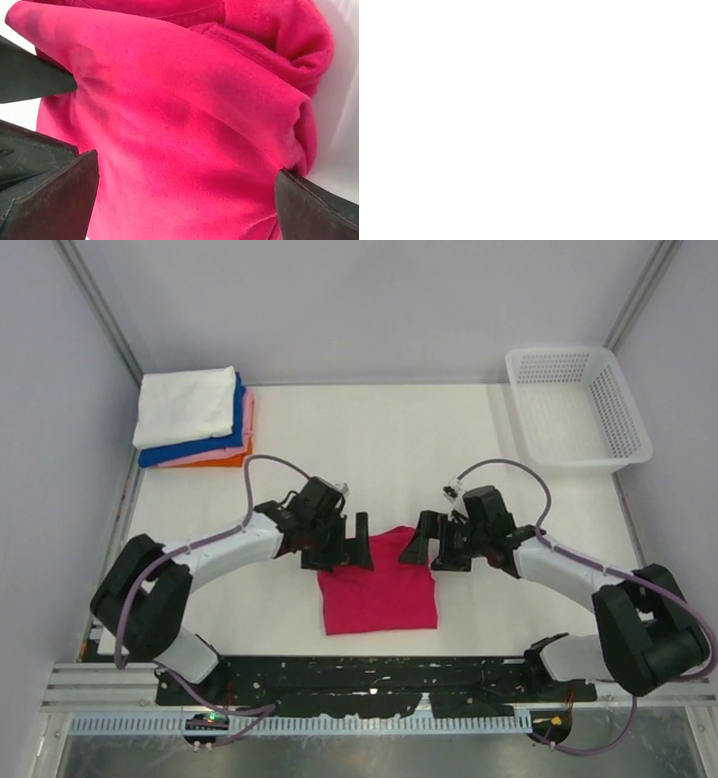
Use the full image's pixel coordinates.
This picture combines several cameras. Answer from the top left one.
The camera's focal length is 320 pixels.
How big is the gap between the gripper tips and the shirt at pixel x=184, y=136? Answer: 3.0 cm.
